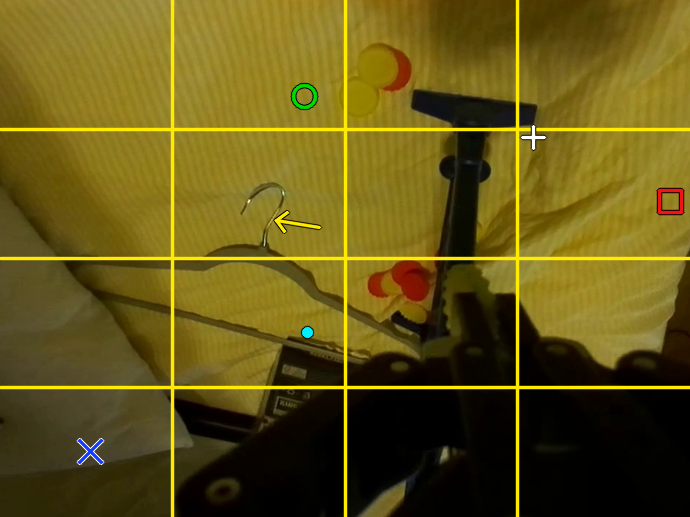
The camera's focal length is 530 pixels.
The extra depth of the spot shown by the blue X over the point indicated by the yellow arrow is 0.089 metres.
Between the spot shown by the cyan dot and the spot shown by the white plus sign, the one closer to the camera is the spot shown by the white plus sign.
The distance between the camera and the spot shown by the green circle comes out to 0.435 metres.
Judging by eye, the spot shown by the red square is 0.451 metres from the camera.
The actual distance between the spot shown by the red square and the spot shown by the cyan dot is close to 0.401 metres.
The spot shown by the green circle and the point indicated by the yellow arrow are 0.135 metres apart.
